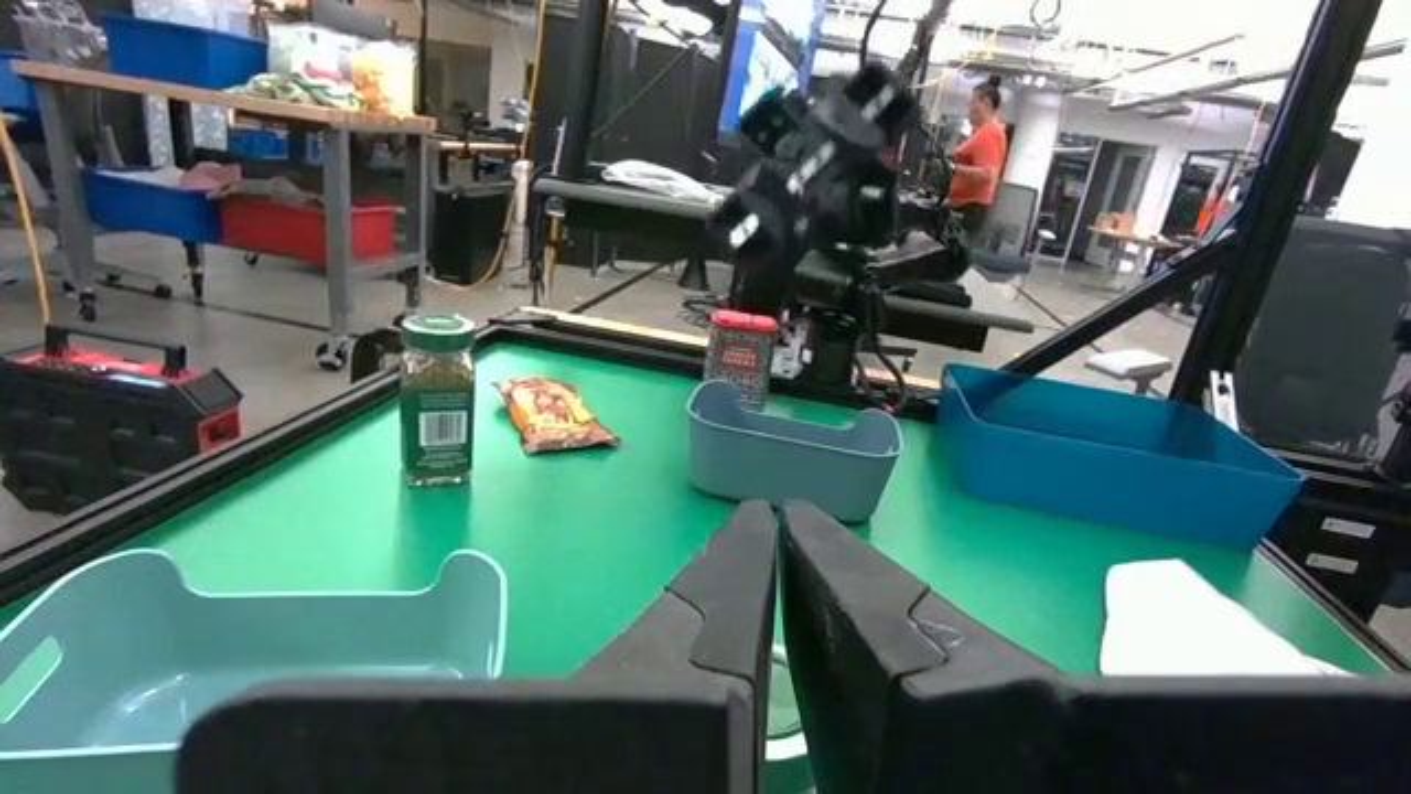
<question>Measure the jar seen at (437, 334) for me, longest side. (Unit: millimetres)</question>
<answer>112 millimeters</answer>
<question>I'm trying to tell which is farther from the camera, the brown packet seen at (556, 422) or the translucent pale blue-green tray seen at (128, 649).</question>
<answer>the brown packet</answer>
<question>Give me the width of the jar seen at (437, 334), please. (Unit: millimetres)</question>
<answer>43 millimeters</answer>
